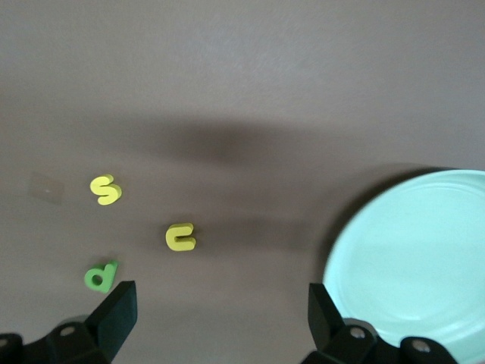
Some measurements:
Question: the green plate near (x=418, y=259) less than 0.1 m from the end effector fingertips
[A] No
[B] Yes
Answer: A

